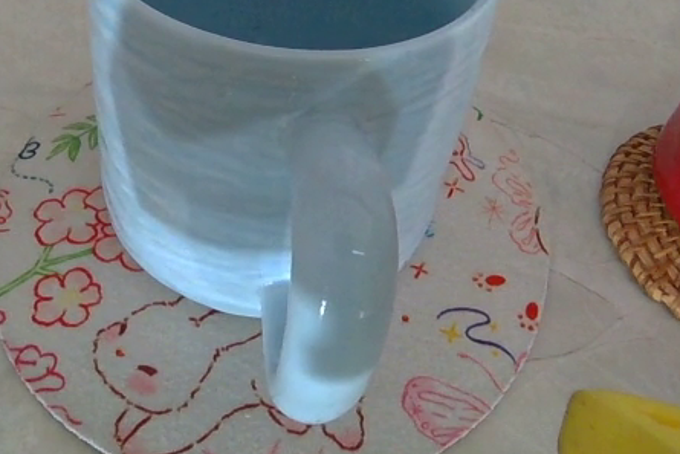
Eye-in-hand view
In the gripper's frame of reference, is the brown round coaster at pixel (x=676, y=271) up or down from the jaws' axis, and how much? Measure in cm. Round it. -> 3 down
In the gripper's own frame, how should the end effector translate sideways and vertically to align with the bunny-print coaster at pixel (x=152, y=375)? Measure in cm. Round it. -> 3 to the left, then 4 down
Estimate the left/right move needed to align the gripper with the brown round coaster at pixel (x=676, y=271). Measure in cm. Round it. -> 13 to the right
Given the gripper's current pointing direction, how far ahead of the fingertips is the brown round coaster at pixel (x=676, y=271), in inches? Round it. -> 3
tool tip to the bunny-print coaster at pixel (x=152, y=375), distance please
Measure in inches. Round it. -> 3
